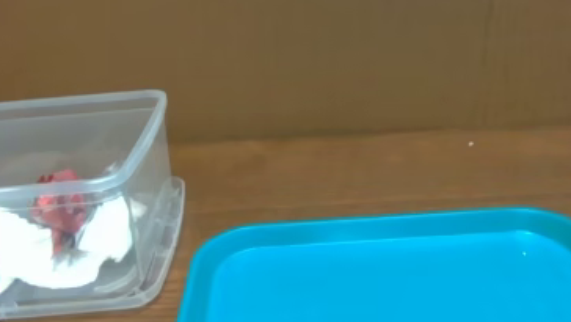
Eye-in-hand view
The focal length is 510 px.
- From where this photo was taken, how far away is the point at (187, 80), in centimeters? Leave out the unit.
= 60.1
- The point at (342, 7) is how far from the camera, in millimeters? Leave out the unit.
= 559
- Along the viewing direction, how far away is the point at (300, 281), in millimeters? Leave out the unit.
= 372
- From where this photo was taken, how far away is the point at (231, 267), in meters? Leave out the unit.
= 0.393
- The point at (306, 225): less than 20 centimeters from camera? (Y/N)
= N
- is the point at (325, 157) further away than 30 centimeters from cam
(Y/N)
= Y
